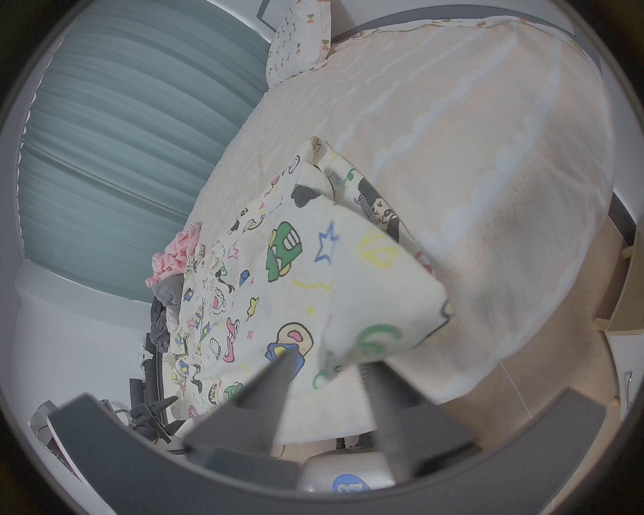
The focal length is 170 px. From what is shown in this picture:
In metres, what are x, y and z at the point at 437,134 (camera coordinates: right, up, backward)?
(0.091, 0.097, -0.102)

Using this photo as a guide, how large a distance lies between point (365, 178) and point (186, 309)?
0.458 m

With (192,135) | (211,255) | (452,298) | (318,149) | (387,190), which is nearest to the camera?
(452,298)

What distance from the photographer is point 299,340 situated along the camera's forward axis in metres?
0.111

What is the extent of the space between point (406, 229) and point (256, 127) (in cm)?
69.2

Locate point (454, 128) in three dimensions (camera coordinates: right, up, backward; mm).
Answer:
(104, 100, -94)

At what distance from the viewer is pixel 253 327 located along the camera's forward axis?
13.9 centimetres

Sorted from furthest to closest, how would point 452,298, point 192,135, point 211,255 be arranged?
point 192,135
point 211,255
point 452,298

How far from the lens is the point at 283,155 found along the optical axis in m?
0.255

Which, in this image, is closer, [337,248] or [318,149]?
[337,248]

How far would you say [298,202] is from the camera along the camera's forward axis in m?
0.134

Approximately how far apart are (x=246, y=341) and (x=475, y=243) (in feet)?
0.602

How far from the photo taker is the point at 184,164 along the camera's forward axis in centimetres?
112.8

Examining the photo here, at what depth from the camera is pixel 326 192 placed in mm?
130

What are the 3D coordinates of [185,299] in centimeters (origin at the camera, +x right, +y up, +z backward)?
(-34.2, -10.5, -36.3)

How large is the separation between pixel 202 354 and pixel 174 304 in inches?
17.95

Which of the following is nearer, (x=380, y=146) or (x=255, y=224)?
(x=380, y=146)

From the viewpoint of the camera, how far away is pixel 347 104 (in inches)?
7.31

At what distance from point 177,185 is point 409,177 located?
1845mm

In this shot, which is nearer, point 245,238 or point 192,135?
point 245,238

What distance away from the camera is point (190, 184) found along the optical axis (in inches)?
49.91

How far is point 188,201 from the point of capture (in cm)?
135.6

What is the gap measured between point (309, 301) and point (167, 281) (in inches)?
25.80
